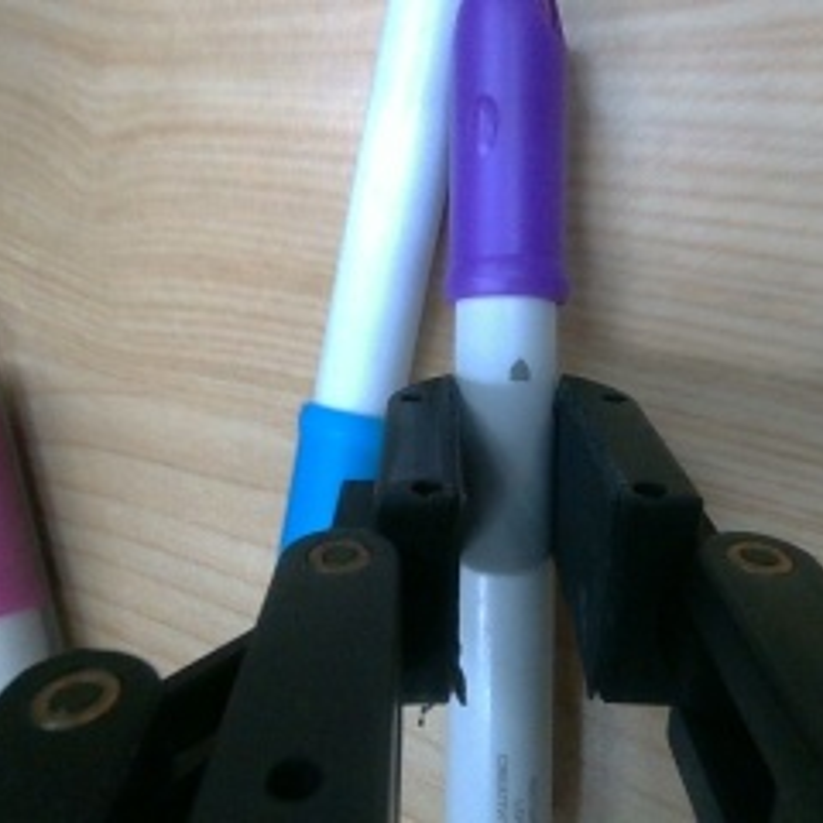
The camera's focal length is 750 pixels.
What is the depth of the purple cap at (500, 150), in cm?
8.9
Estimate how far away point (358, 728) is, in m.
0.052
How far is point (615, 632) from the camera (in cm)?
7.5
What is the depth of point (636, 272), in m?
0.112
